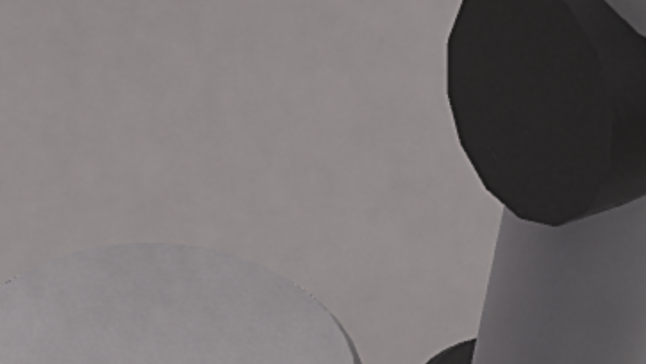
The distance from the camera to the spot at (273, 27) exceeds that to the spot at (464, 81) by 28.8 centimeters.
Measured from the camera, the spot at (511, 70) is 37.8 centimeters away.
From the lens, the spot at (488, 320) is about 43.0 centimeters away.
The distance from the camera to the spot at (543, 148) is 37.5 centimeters.
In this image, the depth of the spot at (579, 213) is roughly 37.0 centimeters.
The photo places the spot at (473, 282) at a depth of 55.5 centimeters.
